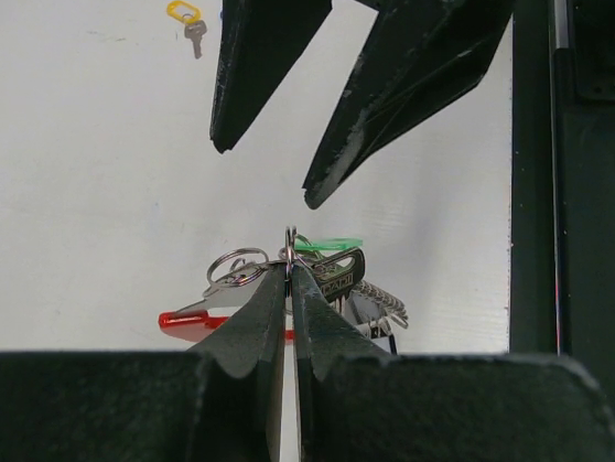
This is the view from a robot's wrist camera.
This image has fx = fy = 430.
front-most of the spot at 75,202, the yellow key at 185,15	the spot at 75,202
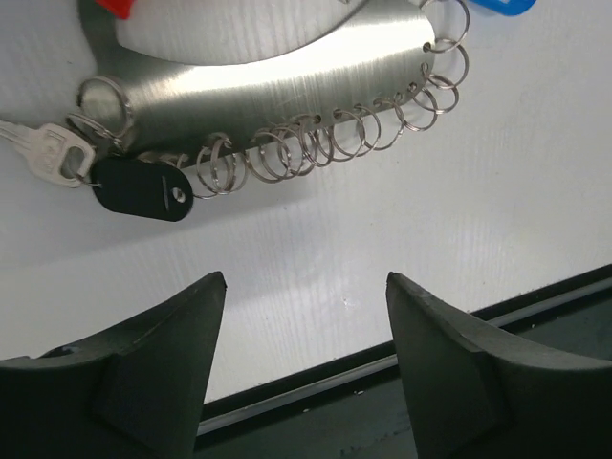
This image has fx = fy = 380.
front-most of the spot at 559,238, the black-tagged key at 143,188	the black-tagged key at 143,188
